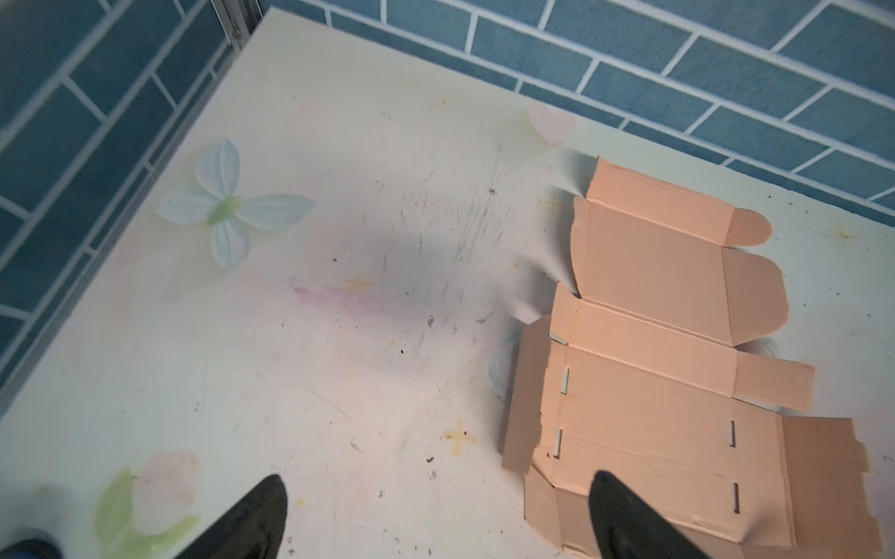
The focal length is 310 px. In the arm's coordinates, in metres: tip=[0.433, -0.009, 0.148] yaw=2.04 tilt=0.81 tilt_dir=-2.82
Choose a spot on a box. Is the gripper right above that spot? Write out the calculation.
Box: at (635, 377)
Where the gripper would land: (403, 449)
Offset right in the picture ≈ 0.195 m
Offset up in the picture ≈ 0.048 m
Picture right, in the arm's axes = (cos(yaw), sin(yaw)) = (cos(2.04), sin(2.04)) = (-0.452, 0.892)
Picture up, in the arm's axes = (-sin(yaw), cos(yaw)) = (-0.892, -0.452)
Move = offset right * picture right + offset up * picture up = 0.195 * (-0.452, 0.892) + 0.048 * (-0.892, -0.452) = (-0.131, 0.152) m
Goal = tip + move = (0.433, -0.009) + (-0.131, 0.152) = (0.302, 0.143) m
Length of the move = sqrt((-0.131)^2 + 0.152^2) = 0.201 m
Lined up (within 0.02 m)? 0.201 >= 0.02, so no
